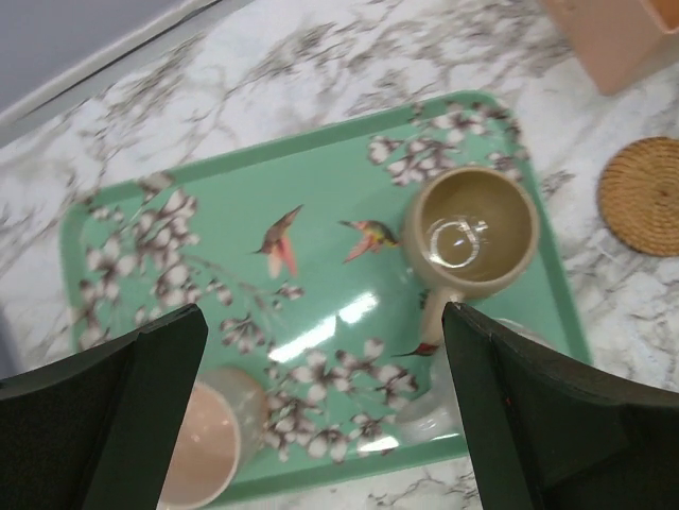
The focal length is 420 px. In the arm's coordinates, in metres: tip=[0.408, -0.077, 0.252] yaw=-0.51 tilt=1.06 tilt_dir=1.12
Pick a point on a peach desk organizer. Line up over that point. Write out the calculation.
Peach desk organizer: at (623, 39)
Going straight down, the gripper lands at: (360, 328)
Error right in the image ≈ 0.219 m
Error up in the image ≈ 0.227 m
Image right, in the arm's axes = (cos(yaw), sin(yaw)) = (cos(-0.51), sin(-0.51)) = (0.873, -0.488)
Image up, in the arm's axes = (-sin(yaw), cos(yaw)) = (0.488, 0.873)
Move = error right * image right + error up * image up = 0.219 * (0.873, -0.488) + 0.227 * (0.488, 0.873) = (0.302, 0.091) m
Goal = tip + move = (0.408, -0.077) + (0.302, 0.091) = (0.710, 0.014) m
Length of the move = sqrt(0.302^2 + 0.091^2) = 0.315 m
Lined up before the move (within 0.02 m)? 0.315 >= 0.02, so no
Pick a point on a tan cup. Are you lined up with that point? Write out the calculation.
Tan cup: at (472, 225)
Going straight down, the gripper lands at: (360, 328)
Error right in the image ≈ 0.100 m
Error up in the image ≈ 0.087 m
Image right, in the arm's axes = (cos(yaw), sin(yaw)) = (cos(-0.51), sin(-0.51)) = (0.873, -0.488)
Image up, in the arm's axes = (-sin(yaw), cos(yaw)) = (0.488, 0.873)
Move = error right * image right + error up * image up = 0.100 * (0.873, -0.488) + 0.087 * (0.488, 0.873) = (0.130, 0.027) m
Goal = tip + move = (0.408, -0.077) + (0.130, 0.027) = (0.538, -0.050) m
Length of the move = sqrt(0.130^2 + 0.027^2) = 0.133 m
Lined up (within 0.02 m)? 0.133 >= 0.02, so no
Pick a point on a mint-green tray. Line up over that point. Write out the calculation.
Mint-green tray: at (239, 233)
Going straight down, the gripper lands at: (360, 328)
Error right in the image ≈ -0.115 m
Error up in the image ≈ 0.090 m
Image right, in the arm's axes = (cos(yaw), sin(yaw)) = (cos(-0.51), sin(-0.51)) = (0.873, -0.488)
Image up, in the arm's axes = (-sin(yaw), cos(yaw)) = (0.488, 0.873)
Move = error right * image right + error up * image up = -0.115 * (0.873, -0.488) + 0.090 * (0.488, 0.873) = (-0.056, 0.135) m
Goal = tip + move = (0.408, -0.077) + (-0.056, 0.135) = (0.352, 0.058) m
Length of the move = sqrt((-0.056)^2 + 0.135^2) = 0.146 m
Lined up before the move (within 0.02 m)? 0.146 >= 0.02, so no
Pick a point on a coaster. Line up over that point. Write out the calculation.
Coaster: at (640, 180)
Going straight down, the gripper lands at: (360, 328)
Error right in the image ≈ 0.251 m
Error up in the image ≈ 0.128 m
Image right, in the arm's axes = (cos(yaw), sin(yaw)) = (cos(-0.51), sin(-0.51)) = (0.873, -0.488)
Image up, in the arm's axes = (-sin(yaw), cos(yaw)) = (0.488, 0.873)
Move = error right * image right + error up * image up = 0.251 * (0.873, -0.488) + 0.128 * (0.488, 0.873) = (0.282, -0.011) m
Goal = tip + move = (0.408, -0.077) + (0.282, -0.011) = (0.690, -0.088) m
Length of the move = sqrt(0.282^2 + (-0.011)^2) = 0.282 m
Lined up before the move (within 0.02 m)? 0.282 >= 0.02, so no
